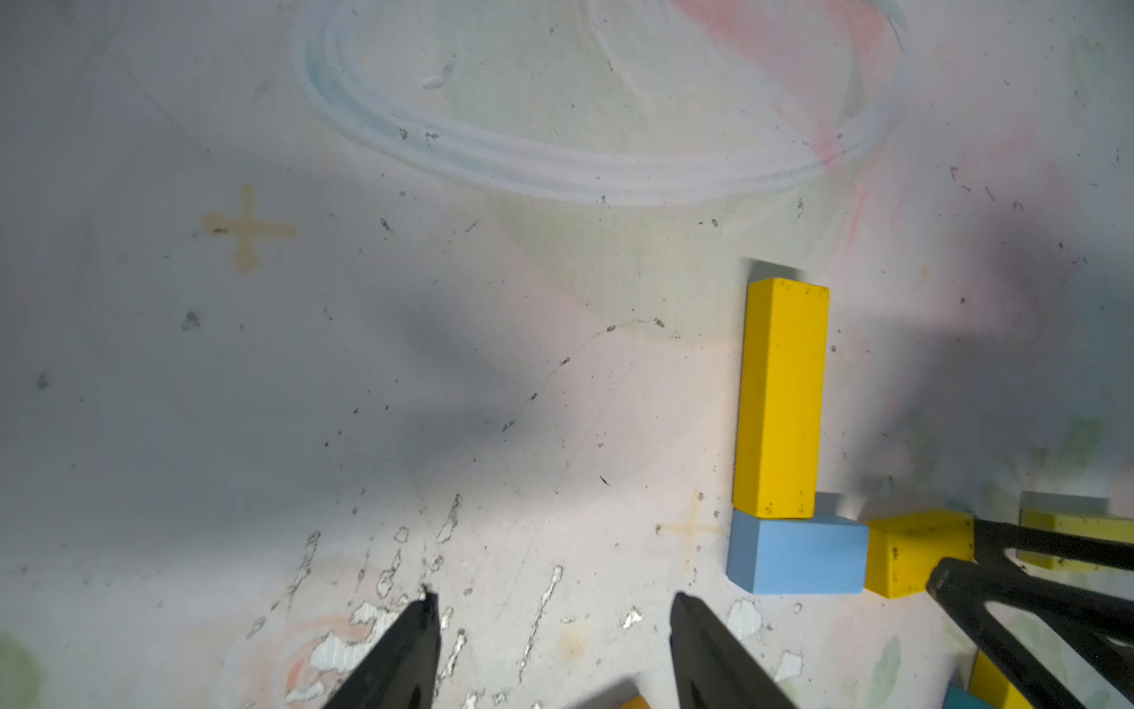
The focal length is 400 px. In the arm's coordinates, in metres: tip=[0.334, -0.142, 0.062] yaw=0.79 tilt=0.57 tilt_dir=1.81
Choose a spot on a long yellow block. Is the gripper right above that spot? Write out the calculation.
Long yellow block: pixel (785, 321)
Spot straight below the gripper: (512, 527)
Offset right in the image: about 0.108 m
Offset up in the image: about 0.072 m
Image right, in the arm's axes = (cos(yaw), sin(yaw)) = (cos(0.79), sin(0.79)) = (0.704, 0.710)
Image up, in the arm's axes = (-sin(yaw), cos(yaw)) = (-0.710, 0.704)
Move = offset right * image right + offset up * image up = 0.108 * (0.704, 0.710) + 0.072 * (-0.710, 0.704) = (0.025, 0.127) m
Goal = tip + move = (0.334, -0.142) + (0.025, 0.127) = (0.359, -0.015) m
Distance to move = sqrt(0.025^2 + 0.127^2) = 0.129 m
Lined up (within 0.02 m)? 0.129 >= 0.02, so no
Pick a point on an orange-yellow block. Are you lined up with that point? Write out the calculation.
Orange-yellow block: pixel (990, 685)
Spot straight below the gripper: (512, 527)
Offset right in the image: about 0.253 m
Offset up in the image: about -0.102 m
Image right, in the arm's axes = (cos(yaw), sin(yaw)) = (cos(0.79), sin(0.79)) = (0.704, 0.710)
Image up, in the arm's axes = (-sin(yaw), cos(yaw)) = (-0.710, 0.704)
Move = offset right * image right + offset up * image up = 0.253 * (0.704, 0.710) + (-0.102) * (-0.710, 0.704) = (0.251, 0.108) m
Goal = tip + move = (0.334, -0.142) + (0.251, 0.108) = (0.585, -0.034) m
Distance to move = sqrt(0.251^2 + 0.108^2) = 0.273 m
Lined up (within 0.02 m)? 0.273 >= 0.02, so no
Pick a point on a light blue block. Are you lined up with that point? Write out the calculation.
Light blue block: pixel (789, 557)
Spot straight below the gripper: (512, 527)
Offset right in the image: about 0.109 m
Offset up in the image: about -0.017 m
Image right, in the arm's axes = (cos(yaw), sin(yaw)) = (cos(0.79), sin(0.79)) = (0.704, 0.710)
Image up, in the arm's axes = (-sin(yaw), cos(yaw)) = (-0.710, 0.704)
Move = offset right * image right + offset up * image up = 0.109 * (0.704, 0.710) + (-0.017) * (-0.710, 0.704) = (0.089, 0.065) m
Goal = tip + move = (0.334, -0.142) + (0.089, 0.065) = (0.423, -0.077) m
Distance to move = sqrt(0.089^2 + 0.065^2) = 0.110 m
Lined up (within 0.02 m)? 0.110 >= 0.02, so no
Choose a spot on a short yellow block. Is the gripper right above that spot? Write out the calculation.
Short yellow block: pixel (915, 540)
Spot straight below the gripper: (512, 527)
Offset right in the image: about 0.180 m
Offset up in the image: about -0.019 m
Image right, in the arm's axes = (cos(yaw), sin(yaw)) = (cos(0.79), sin(0.79)) = (0.704, 0.710)
Image up, in the arm's axes = (-sin(yaw), cos(yaw)) = (-0.710, 0.704)
Move = offset right * image right + offset up * image up = 0.180 * (0.704, 0.710) + (-0.019) * (-0.710, 0.704) = (0.140, 0.114) m
Goal = tip + move = (0.334, -0.142) + (0.140, 0.114) = (0.474, -0.028) m
Distance to move = sqrt(0.140^2 + 0.114^2) = 0.181 m
Lined up (within 0.02 m)? 0.181 >= 0.02, so no
